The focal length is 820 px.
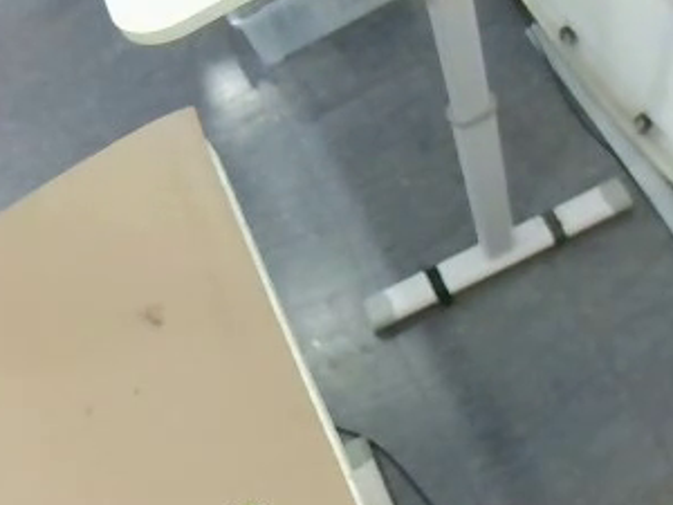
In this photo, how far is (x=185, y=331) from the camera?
0.496m

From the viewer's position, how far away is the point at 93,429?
475 mm

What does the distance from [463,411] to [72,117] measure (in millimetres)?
1240

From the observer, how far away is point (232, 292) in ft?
1.647

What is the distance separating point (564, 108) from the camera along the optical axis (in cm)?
181.5

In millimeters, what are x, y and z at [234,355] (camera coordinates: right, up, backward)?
(-61, -61, -479)

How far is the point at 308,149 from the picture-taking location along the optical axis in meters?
1.897

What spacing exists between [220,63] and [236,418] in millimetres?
1767

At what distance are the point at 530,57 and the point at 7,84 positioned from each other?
4.669ft

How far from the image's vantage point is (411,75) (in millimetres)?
1947

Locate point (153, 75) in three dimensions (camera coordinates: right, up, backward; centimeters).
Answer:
(-46.7, 45.9, -203.8)

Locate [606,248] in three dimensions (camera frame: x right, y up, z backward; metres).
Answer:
(0.549, 0.015, -1.606)

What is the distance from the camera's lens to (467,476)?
1436 mm

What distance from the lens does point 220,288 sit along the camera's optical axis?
1.658 feet

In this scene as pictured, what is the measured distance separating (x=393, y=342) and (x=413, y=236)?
0.794 feet

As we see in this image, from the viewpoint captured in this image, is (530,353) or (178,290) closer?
(178,290)

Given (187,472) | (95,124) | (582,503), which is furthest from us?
(95,124)

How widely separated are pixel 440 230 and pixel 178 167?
46.93 inches

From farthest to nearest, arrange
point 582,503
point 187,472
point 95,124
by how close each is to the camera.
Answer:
point 95,124
point 582,503
point 187,472

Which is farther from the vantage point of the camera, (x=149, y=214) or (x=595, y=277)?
(x=595, y=277)

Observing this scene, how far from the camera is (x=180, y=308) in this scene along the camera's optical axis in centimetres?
50.6

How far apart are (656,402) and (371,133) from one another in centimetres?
88.2
